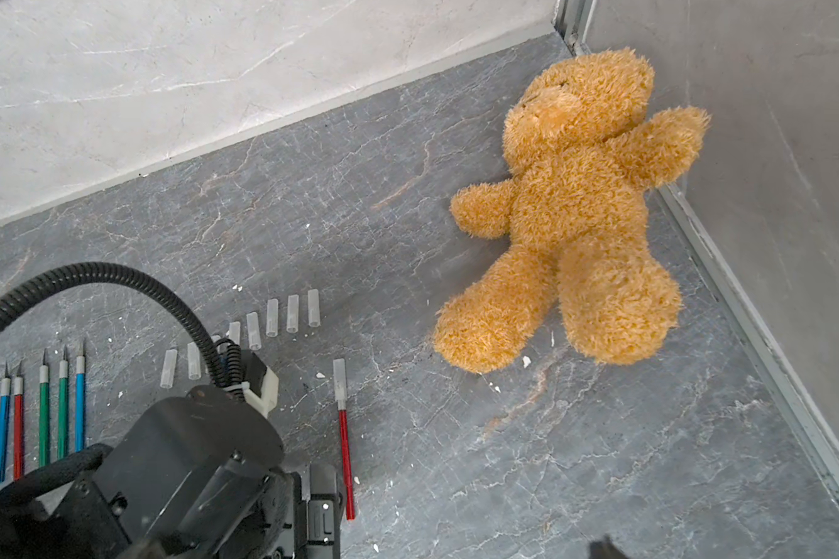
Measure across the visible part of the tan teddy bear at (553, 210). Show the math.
Physical size ≈ 17.6 cm
Opposite edges: (455, 196), (646, 225)
Size in the image = sqrt((646 - 455)^2 + (225 - 196)^2) = 193 px
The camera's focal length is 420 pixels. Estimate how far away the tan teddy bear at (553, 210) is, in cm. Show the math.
Distance from the camera = focal length * physical size / size in the image = 420 * 17.6 / 193 = 38.3 cm
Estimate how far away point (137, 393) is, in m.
0.470
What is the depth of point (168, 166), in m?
0.588
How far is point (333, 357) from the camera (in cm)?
44.7
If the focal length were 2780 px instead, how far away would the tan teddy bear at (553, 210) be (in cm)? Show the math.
Distance from the camera = focal length * physical size / size in the image = 2780 * 17.6 / 193 = 253.5 cm
